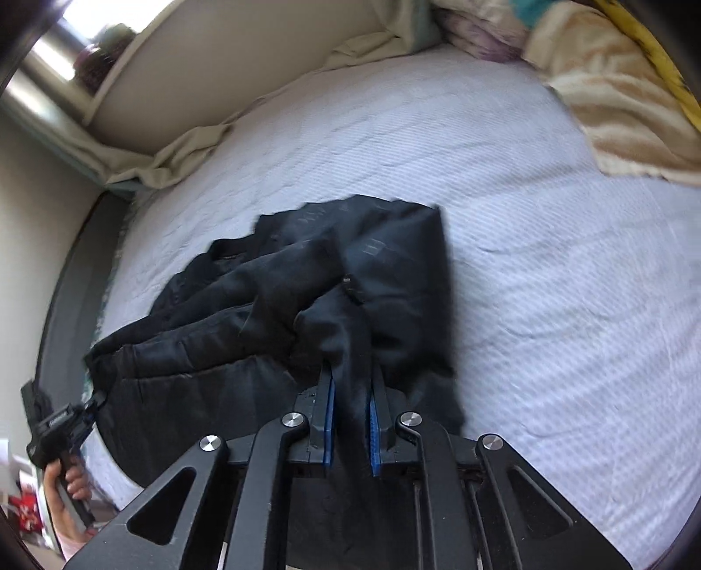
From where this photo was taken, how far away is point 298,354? The camera is 0.170 m from point 298,354.
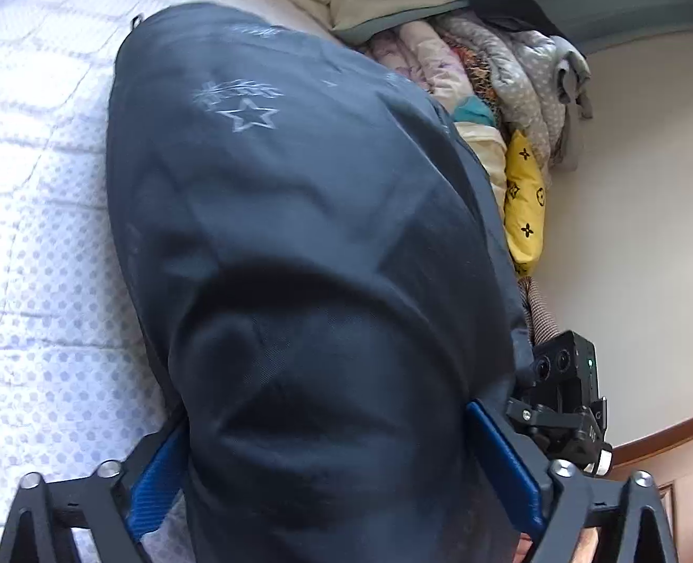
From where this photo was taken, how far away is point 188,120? The camera is 0.085 m from point 188,120.
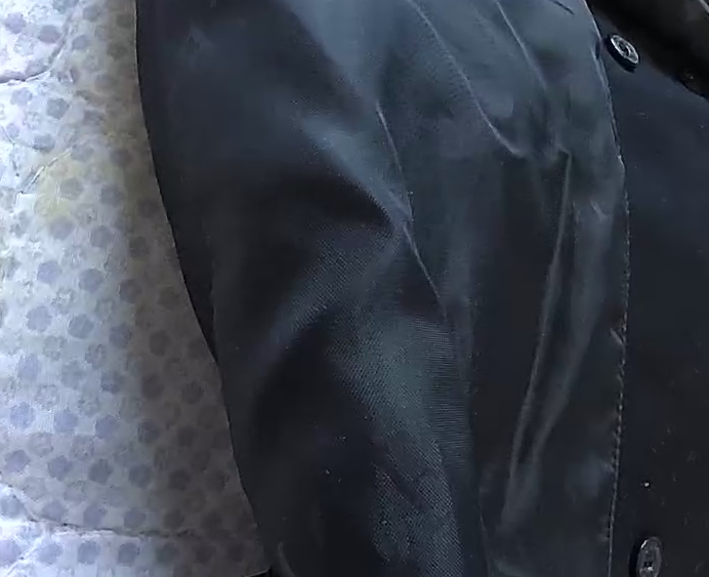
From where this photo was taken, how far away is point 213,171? The camera is 0.081 m from point 213,171.
